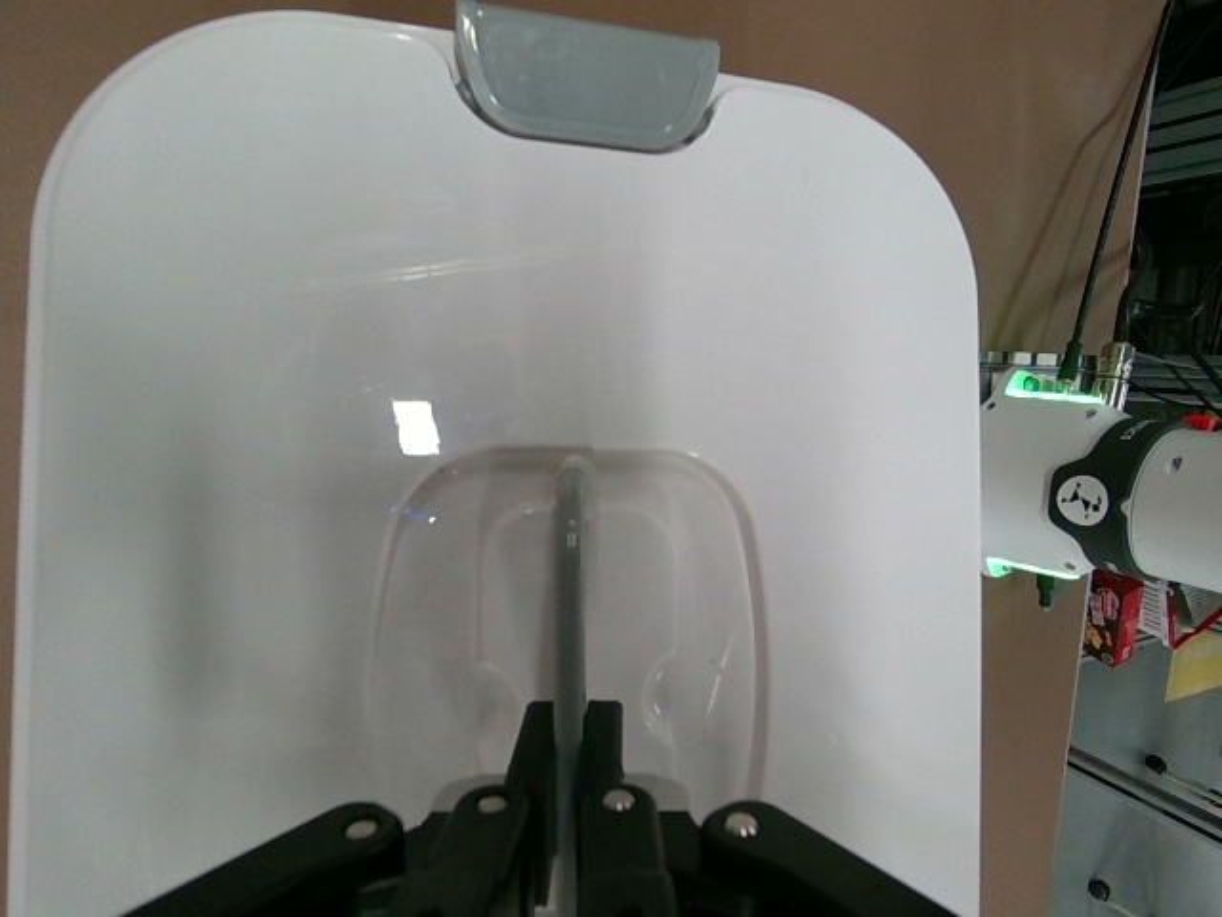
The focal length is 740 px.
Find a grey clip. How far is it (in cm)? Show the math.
Location: (548, 77)
Edges: (459, 62), (707, 104)
Size in the image = √((707 - 459)² + (104 - 62)²) = 252 px
Actual size ≈ 6.2 cm
Depth = focal length · actual size / size in the image = 740 · 6.2 / 252 = 18.2 cm
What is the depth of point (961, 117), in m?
0.570
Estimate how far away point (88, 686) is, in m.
0.153
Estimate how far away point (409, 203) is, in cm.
18.3
